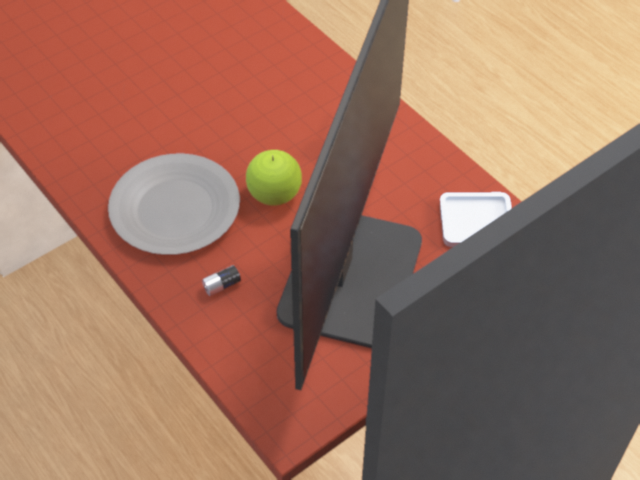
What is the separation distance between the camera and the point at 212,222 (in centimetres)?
158.0

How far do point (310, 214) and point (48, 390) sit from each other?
1.367m

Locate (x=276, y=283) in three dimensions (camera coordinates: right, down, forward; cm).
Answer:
(-6.3, 6.3, 152.3)

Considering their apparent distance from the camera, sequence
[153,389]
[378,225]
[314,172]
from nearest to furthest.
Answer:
[314,172]
[378,225]
[153,389]

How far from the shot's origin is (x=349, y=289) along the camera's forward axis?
4.937 ft

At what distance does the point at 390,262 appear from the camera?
5.033 feet

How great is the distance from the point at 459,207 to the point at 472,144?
1.144m

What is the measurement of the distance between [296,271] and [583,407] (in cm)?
48.9

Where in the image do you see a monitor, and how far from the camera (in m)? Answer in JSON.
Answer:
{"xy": [343, 205], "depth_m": 1.284}

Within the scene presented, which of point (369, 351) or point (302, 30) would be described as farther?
point (302, 30)

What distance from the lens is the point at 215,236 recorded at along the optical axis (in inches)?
61.17

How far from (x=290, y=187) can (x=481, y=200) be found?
295mm

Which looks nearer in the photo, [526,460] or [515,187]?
[526,460]

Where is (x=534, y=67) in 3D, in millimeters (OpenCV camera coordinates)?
(587, -472, 2895)

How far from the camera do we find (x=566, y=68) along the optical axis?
289.2 centimetres

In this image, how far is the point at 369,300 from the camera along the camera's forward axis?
58.80 inches

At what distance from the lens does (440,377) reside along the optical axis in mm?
944

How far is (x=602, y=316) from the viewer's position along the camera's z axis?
1152 millimetres

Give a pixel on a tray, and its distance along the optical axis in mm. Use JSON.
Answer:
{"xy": [469, 213], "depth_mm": 1599}
